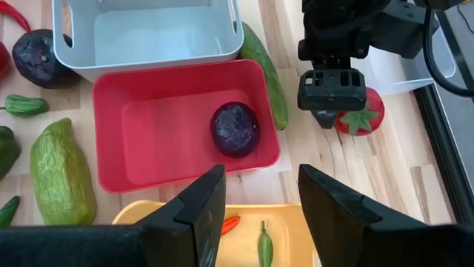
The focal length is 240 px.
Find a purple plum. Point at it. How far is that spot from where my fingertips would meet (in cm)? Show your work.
Where the fingertips would meet: pixel (263, 175), depth ≈ 10.9 cm
Purple plum: pixel (236, 127), depth ≈ 27.0 cm
Ahead = object depth − fingertip depth = 27.0 − 10.9 = 16.1 cm
Right of the fingertips ≈ -1.4 cm
Down from the fingertips ≈ -2.6 cm
Straight-line distance = √(ahead² + right² + down²) = √(16.1² + (-1.4)² + (-2.6)²) = 16.4 cm
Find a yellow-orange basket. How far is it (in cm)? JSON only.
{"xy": [244, 222], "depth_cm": 29.6}
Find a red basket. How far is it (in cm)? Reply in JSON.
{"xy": [148, 141], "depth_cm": 30.7}
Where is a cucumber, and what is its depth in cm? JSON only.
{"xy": [266, 69], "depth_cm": 30.9}
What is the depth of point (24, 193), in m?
0.274
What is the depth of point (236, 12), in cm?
28.2
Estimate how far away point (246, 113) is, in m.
0.281
